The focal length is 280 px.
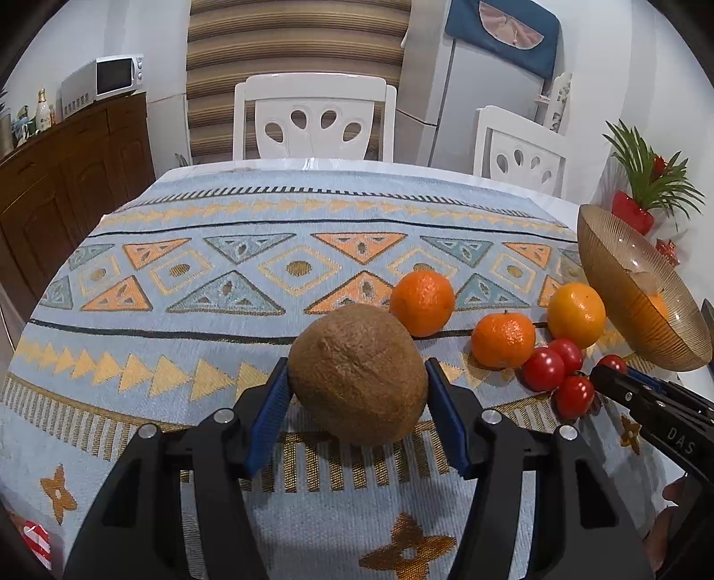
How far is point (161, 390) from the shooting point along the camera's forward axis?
12.1cm

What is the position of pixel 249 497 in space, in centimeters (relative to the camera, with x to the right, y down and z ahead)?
(-5.0, 9.3, 9.4)

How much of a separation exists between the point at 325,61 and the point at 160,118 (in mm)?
1083

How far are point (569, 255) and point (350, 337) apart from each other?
345mm

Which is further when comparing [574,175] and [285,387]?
[574,175]

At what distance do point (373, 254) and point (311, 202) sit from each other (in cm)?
10.0

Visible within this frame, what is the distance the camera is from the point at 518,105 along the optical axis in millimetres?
829

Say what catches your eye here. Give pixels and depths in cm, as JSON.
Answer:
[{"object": "brown kiwi", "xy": [357, 373], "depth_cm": 9.3}]

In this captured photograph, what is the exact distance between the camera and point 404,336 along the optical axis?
10.8 cm

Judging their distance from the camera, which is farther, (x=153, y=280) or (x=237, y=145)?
(x=237, y=145)

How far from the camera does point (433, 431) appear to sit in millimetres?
130

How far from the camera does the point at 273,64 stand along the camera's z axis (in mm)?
1111

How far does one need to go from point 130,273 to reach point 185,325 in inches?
3.78

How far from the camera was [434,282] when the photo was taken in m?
0.162

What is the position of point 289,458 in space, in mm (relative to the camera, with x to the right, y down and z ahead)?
(-32, 78, 112)

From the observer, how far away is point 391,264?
224mm

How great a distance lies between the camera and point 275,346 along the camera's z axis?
158mm
